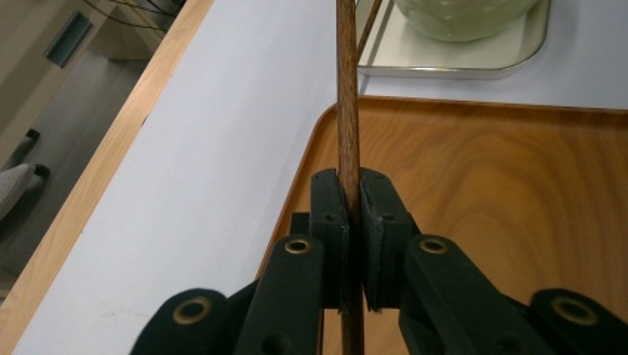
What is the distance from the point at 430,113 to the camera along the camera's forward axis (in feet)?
0.767

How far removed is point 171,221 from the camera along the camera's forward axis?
291 millimetres

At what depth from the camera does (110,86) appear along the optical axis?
163.9 centimetres

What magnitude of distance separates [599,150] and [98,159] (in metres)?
0.495

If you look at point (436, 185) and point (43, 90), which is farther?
point (43, 90)

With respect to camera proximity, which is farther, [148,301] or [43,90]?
[43,90]

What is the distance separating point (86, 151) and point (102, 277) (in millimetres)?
1469

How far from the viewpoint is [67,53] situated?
1.154 metres

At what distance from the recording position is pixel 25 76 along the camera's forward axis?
106.5 centimetres

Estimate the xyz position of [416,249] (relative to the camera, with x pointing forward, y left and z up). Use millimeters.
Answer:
(70, -22, -16)

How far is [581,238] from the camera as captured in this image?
0.563ft

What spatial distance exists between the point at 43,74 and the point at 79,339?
1.220 m

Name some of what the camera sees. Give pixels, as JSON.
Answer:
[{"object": "brown stick", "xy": [345, 111]}]

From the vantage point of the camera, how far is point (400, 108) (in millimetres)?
242

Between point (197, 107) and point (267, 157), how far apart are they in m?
0.121

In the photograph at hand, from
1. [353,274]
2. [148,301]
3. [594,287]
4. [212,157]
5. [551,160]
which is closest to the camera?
[353,274]

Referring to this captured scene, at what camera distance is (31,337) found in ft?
0.965

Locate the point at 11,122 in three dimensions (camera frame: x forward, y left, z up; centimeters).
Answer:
(105.7, 100.6, 18.2)
